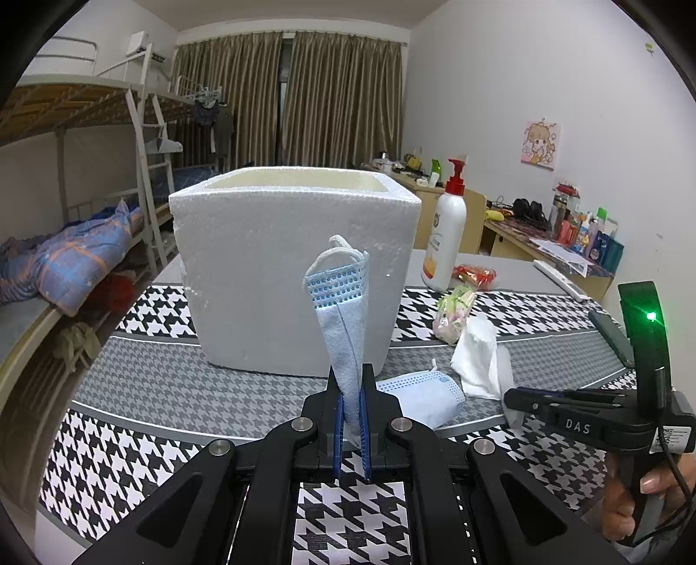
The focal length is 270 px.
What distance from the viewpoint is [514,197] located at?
4.759 ft

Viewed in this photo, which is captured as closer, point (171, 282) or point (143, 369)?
point (143, 369)

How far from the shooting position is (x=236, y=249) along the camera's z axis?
0.17 m

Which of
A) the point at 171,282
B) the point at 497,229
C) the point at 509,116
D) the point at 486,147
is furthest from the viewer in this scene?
the point at 486,147

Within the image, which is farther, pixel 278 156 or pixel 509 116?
pixel 278 156

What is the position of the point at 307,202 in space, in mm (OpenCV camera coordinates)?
(-26, -60, 151)

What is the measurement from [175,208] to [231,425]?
0.17 metres

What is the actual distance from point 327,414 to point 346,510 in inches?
4.44

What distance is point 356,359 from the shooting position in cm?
9.1

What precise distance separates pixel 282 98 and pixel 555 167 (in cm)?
344.6

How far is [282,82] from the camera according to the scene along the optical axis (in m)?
2.69

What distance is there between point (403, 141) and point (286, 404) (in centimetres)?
391.5

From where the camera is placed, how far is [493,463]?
2.10 inches

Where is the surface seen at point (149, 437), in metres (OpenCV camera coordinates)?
(-0.162, 0.109, 0.150)

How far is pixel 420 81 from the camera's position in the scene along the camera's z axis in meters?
2.44

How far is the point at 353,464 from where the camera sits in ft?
0.55

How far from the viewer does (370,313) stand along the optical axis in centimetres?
19.7
